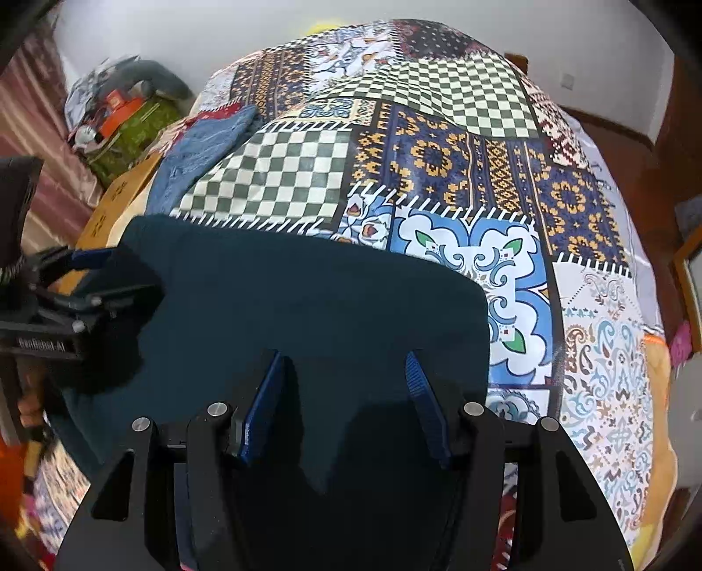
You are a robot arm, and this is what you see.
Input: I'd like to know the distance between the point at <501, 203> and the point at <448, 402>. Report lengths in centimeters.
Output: The distance is about 19.7 centimeters.
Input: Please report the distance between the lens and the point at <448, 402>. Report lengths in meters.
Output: Roughly 0.075 meters from the viewpoint.
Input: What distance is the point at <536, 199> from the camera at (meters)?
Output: About 0.198 meters.
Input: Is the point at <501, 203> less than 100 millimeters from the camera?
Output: no
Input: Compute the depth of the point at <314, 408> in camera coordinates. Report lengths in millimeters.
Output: Roughly 107 millimeters from the viewpoint.
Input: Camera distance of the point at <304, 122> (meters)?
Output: Looks like 0.228 meters.
